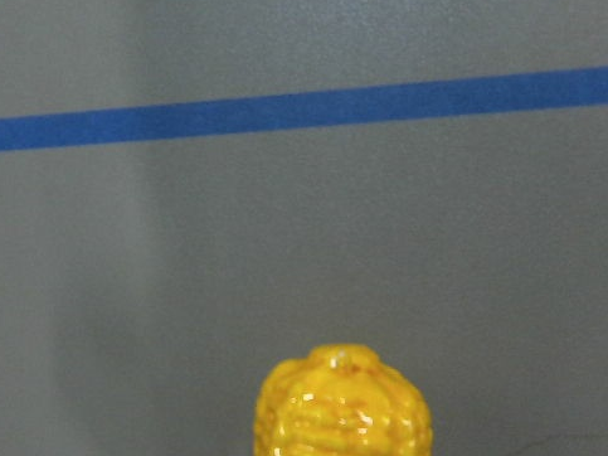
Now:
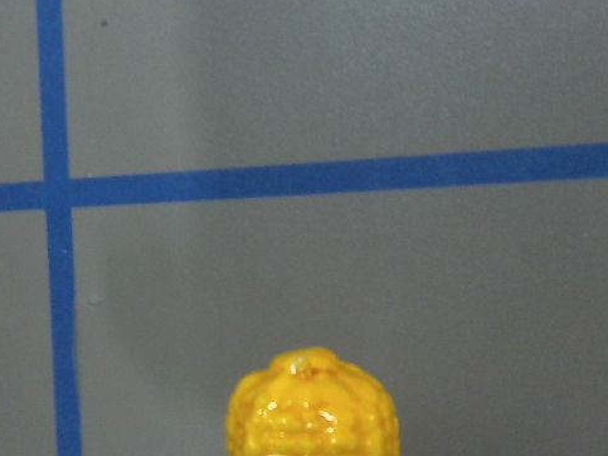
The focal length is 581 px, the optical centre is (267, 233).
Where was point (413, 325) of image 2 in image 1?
[257, 273]
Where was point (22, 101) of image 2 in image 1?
out of view
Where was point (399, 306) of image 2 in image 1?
[242, 252]
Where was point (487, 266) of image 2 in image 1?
[336, 206]
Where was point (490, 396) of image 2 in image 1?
hidden
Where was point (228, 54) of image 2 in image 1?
out of view
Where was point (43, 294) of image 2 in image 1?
out of view
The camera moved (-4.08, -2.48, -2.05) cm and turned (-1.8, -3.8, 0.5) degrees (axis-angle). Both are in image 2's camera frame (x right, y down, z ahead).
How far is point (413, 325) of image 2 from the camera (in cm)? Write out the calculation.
In image 1: (257, 273)
Lens distortion: small
Corrected for the turn = (257, 273) rotated by (1.8, 3.8, -0.5) degrees = (296, 255)
Shift in x = 296 - 413 = -117 px
Pixels from centre = 296 - 267 = 29 px
Depth = (focal length · move right - pixels from centre · move ahead) / shift = (581 · (-4.08) - 29 · (-2.05)) / (-117) = (-2370.48 - (-59.45)) / (-117) = -2311.03 / (-117) = 19.8 cm
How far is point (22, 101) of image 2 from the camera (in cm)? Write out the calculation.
In image 1: out of view, so can't triangulate
Depth by eye ≈ 22.3 cm
